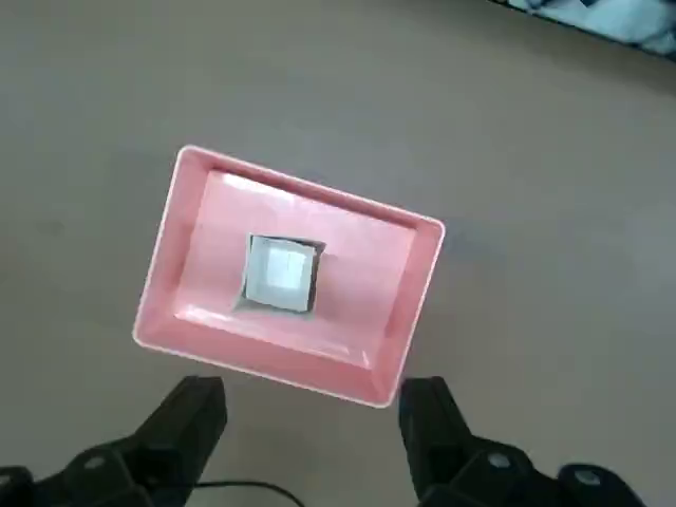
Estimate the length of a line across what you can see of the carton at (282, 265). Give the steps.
Physical size ~ 7.6 cm
Edges: (275, 307), (287, 237)
Size in pixels = sqrt((287 - 275)**2 + (307 - 237)**2) = 71 px
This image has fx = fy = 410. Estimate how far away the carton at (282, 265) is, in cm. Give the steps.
Depth = focal length * physical size / size in pixels = 410 * 7.6 / 71 = 43.9 cm
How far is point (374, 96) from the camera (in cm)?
56.0
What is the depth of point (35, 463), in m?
0.588
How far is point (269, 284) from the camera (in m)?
0.435
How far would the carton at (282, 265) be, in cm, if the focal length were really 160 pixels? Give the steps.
Depth = focal length * physical size / size in pixels = 160 * 7.6 / 71 = 17.1 cm
